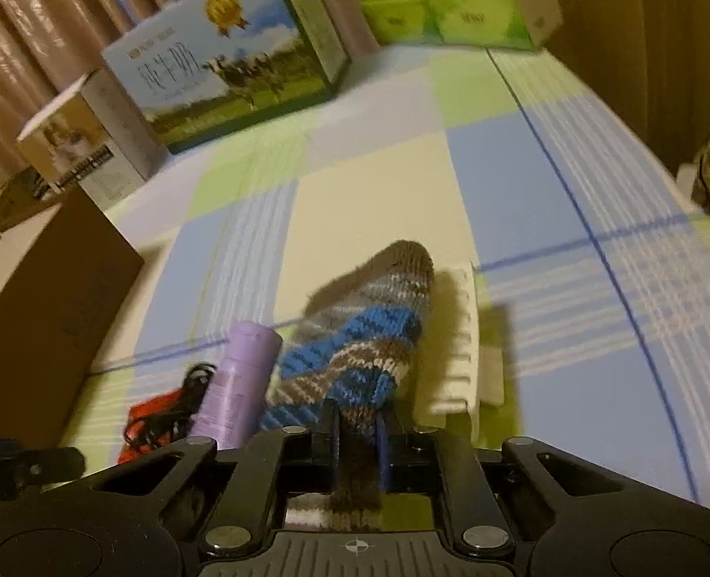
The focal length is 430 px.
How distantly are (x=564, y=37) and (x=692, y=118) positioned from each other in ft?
1.11

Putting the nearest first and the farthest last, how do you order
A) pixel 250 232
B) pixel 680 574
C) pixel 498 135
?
pixel 680 574, pixel 498 135, pixel 250 232

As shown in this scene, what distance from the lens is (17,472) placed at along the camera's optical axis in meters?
0.16

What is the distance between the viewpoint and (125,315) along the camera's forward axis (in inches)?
15.45

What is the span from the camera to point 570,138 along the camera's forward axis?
31.0 centimetres

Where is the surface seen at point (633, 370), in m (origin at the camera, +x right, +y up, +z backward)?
(0.141, -0.040, -0.188)

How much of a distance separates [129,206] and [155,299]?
0.25 meters

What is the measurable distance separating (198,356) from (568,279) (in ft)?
0.86

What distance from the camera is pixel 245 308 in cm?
32.8

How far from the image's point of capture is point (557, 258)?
24.9cm

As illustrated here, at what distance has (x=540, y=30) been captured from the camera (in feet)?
1.33

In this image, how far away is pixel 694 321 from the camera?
18.6 cm

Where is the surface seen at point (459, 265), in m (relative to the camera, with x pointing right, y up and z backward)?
(0.053, 0.012, -0.220)

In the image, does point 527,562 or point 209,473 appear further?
point 209,473

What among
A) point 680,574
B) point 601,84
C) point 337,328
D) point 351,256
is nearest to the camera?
point 680,574

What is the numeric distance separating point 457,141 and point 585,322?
8.20 inches

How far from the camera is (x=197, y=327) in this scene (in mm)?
336

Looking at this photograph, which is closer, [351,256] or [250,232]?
[351,256]

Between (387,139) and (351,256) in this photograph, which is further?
(387,139)

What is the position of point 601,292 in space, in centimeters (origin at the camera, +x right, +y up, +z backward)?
(14.0, -0.1, -22.2)

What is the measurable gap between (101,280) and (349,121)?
307 mm

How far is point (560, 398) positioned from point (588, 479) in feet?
0.46

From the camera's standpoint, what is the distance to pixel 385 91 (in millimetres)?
471
